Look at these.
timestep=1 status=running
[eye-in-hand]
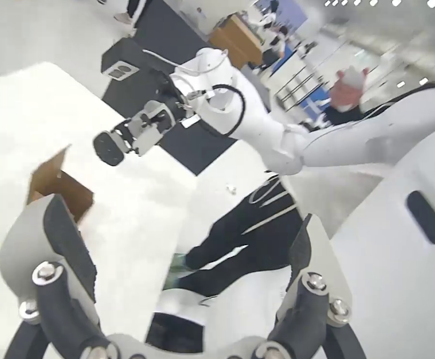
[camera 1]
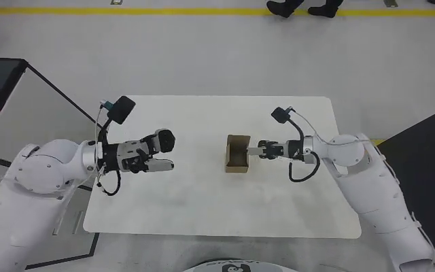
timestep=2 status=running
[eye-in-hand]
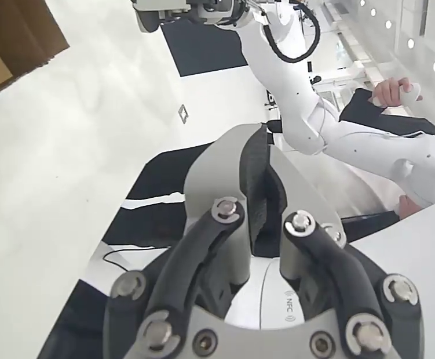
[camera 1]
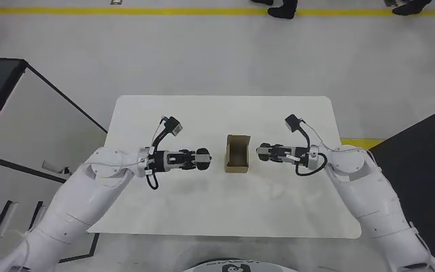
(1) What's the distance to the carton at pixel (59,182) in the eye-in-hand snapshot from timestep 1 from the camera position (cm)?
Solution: The depth is 39.2 cm.
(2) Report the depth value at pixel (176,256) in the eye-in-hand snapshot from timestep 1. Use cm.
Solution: 133.0 cm, roughly.
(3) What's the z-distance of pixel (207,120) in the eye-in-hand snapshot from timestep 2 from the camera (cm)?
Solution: Somewhere near 276.8 cm.
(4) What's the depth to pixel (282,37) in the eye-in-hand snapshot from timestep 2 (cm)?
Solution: Approximately 39.6 cm.
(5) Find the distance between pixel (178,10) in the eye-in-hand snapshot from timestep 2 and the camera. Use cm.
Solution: The depth is 25.0 cm.
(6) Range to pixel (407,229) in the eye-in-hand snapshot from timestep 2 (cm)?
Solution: Approximately 34.8 cm.
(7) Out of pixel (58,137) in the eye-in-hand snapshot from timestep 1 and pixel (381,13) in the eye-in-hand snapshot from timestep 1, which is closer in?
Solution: pixel (58,137) in the eye-in-hand snapshot from timestep 1
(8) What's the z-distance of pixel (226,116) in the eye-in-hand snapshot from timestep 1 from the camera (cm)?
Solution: Close to 47.9 cm.
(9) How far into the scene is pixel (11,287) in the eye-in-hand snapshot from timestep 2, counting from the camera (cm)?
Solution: Roughly 30.1 cm.
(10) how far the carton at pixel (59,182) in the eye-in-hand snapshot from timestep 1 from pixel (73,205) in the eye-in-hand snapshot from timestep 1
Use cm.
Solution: About 5.3 cm.
